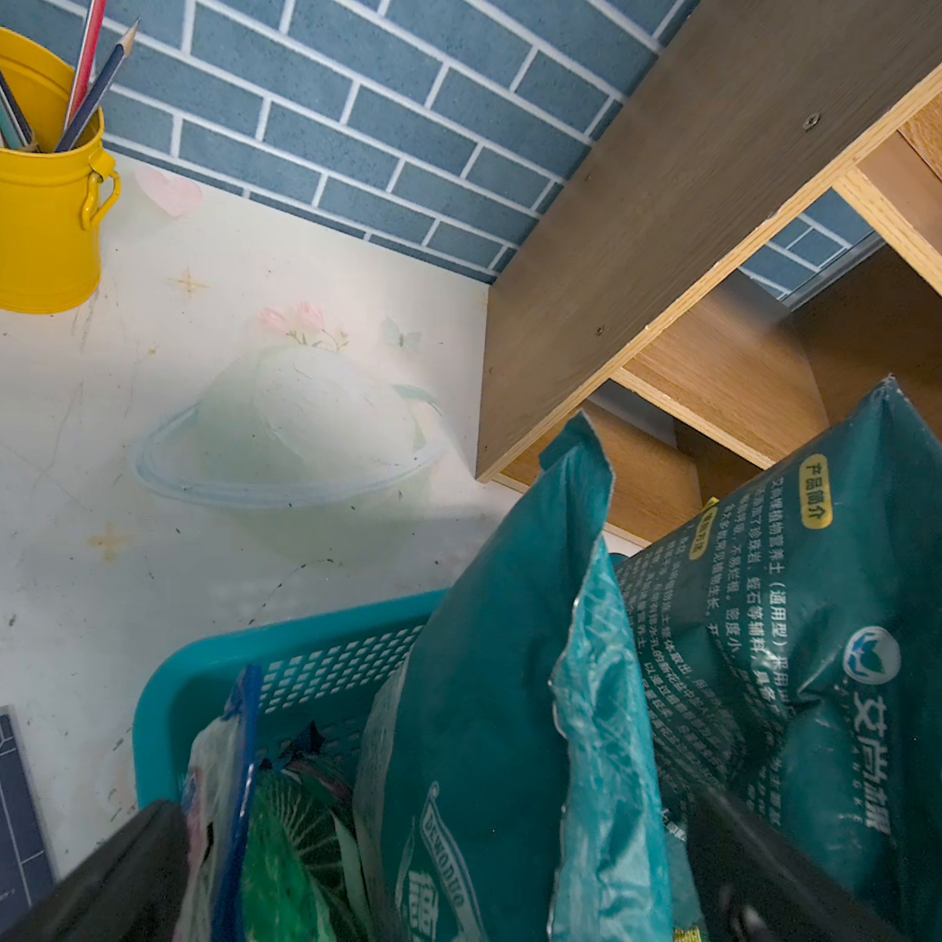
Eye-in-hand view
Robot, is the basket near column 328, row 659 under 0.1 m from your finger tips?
No
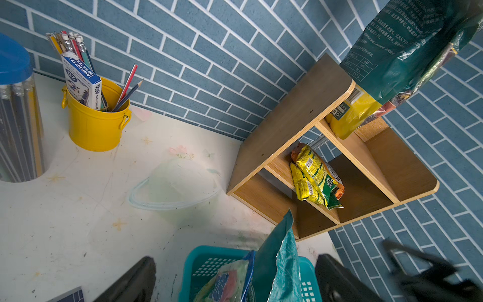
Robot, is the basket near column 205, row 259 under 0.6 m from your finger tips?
Yes
